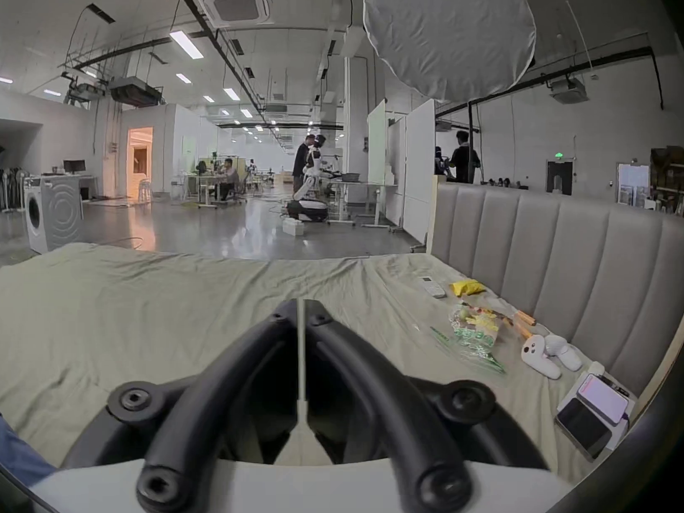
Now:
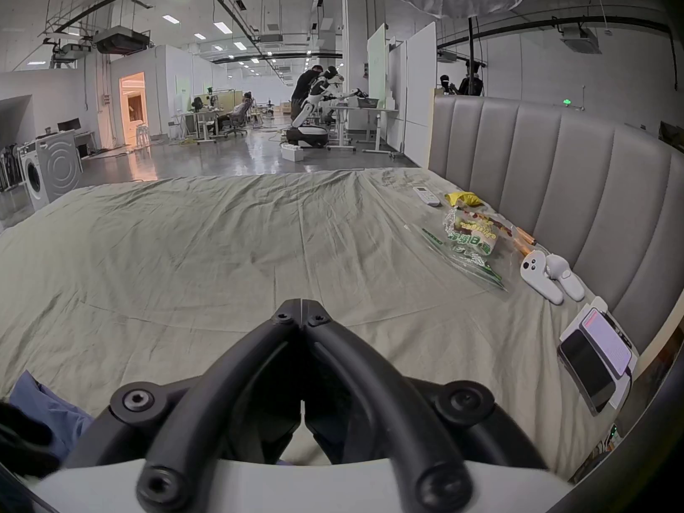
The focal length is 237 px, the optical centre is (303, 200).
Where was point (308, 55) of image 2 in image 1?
[310, 126]
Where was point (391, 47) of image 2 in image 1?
[390, 122]
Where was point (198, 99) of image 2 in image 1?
[202, 162]
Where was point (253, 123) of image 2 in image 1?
[253, 190]
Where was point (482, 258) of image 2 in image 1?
[486, 350]
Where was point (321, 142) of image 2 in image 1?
[321, 216]
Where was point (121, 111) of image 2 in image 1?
[126, 162]
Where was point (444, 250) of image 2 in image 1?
[450, 345]
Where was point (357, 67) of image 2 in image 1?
[357, 141]
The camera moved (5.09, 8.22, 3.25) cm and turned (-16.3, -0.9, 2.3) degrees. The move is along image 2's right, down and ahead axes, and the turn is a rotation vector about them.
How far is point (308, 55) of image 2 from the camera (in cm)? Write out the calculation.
Same point in image 1: (310, 126)
Lens distortion: too large to triangulate
Estimated depth ≈ 647.3 cm
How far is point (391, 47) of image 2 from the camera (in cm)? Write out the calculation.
Same point in image 1: (390, 122)
Lens distortion: too large to triangulate
Estimated depth ≈ 342.0 cm
